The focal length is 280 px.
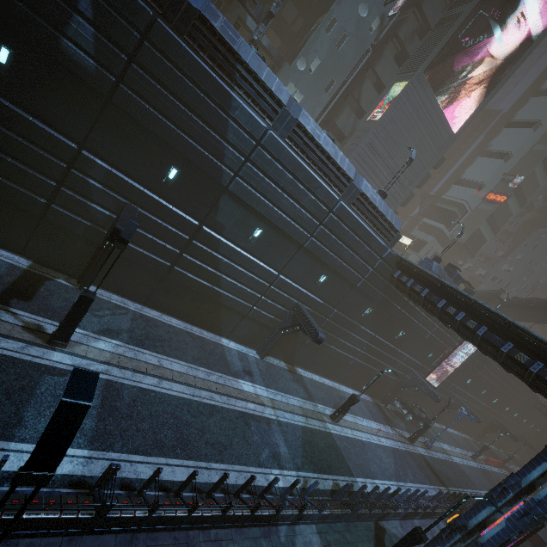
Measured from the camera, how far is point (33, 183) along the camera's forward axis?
11.7 metres

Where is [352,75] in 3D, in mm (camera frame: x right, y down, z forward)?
(7700, -19400, 27001)

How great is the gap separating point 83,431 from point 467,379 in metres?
41.3

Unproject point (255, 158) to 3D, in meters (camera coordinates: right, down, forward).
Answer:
(-0.95, -5.89, 14.14)

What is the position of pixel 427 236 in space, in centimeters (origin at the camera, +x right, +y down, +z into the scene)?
(2782, -674, 4962)

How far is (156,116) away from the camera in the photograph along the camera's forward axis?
39.4 feet

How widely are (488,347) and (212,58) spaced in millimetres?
19794

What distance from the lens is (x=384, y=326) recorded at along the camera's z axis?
2439 centimetres

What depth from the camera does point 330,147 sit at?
52.3 feet

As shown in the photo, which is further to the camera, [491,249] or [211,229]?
[491,249]

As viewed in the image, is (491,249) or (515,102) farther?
(491,249)

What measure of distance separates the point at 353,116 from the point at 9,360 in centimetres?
3250

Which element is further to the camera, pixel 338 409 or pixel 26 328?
pixel 338 409

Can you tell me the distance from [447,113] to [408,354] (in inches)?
2294

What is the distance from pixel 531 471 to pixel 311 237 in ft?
48.4

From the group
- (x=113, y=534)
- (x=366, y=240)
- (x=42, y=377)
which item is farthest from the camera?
(x=366, y=240)

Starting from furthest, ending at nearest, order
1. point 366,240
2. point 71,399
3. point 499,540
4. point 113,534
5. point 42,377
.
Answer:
point 366,240 → point 499,540 → point 42,377 → point 113,534 → point 71,399

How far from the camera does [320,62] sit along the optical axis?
957 inches

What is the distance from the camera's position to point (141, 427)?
10021mm

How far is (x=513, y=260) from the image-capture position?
2206 inches

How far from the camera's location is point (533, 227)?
57536 mm

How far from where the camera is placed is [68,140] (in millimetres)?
11510

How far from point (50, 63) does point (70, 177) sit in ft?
13.5
